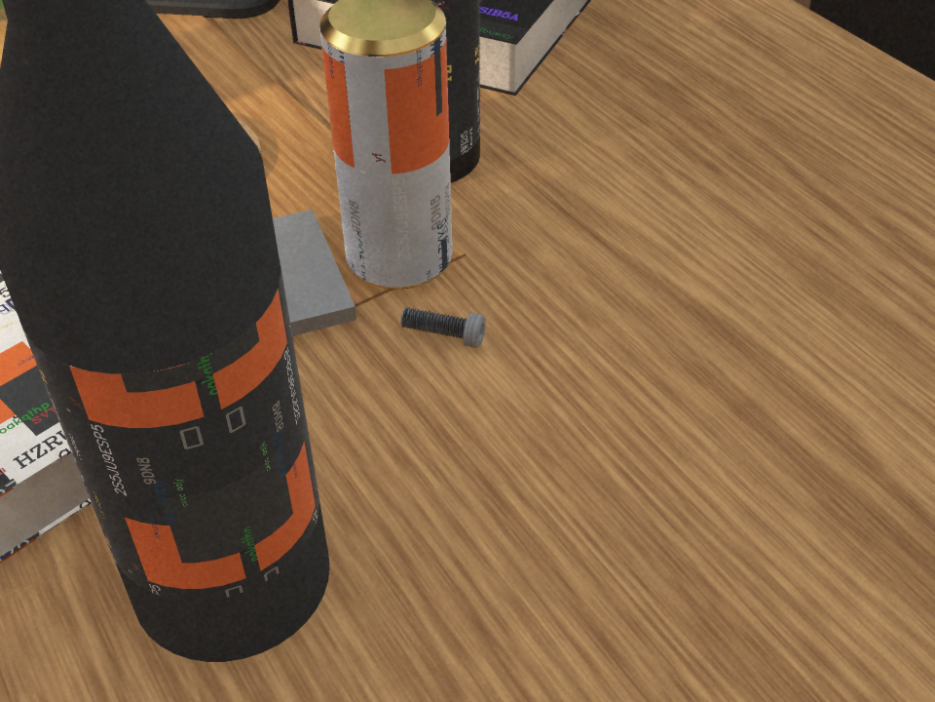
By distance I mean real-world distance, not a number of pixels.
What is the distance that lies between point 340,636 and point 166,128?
216 millimetres

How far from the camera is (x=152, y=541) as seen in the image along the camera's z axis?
1.199 ft

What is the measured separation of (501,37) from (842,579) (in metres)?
0.372

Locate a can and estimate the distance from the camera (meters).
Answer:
(391,136), 0.490 meters

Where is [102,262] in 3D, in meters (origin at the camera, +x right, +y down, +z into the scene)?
(-0.091, -0.022, 0.284)

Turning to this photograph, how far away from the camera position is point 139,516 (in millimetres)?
356

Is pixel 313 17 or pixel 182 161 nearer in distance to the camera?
pixel 182 161

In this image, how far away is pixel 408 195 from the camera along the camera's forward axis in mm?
513

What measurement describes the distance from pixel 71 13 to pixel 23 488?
0.233m

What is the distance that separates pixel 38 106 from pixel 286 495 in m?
0.156

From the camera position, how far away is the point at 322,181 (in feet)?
2.033

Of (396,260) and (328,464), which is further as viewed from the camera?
(396,260)

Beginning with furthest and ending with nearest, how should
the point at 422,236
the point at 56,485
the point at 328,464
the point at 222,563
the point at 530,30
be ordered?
1. the point at 530,30
2. the point at 422,236
3. the point at 328,464
4. the point at 56,485
5. the point at 222,563

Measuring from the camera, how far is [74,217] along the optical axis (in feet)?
0.918

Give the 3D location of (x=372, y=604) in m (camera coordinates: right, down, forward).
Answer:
(-0.036, 0.096, 0.432)

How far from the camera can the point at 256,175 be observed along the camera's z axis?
30.9 centimetres

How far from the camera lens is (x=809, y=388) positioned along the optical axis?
509 mm

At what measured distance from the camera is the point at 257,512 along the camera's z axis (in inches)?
14.49
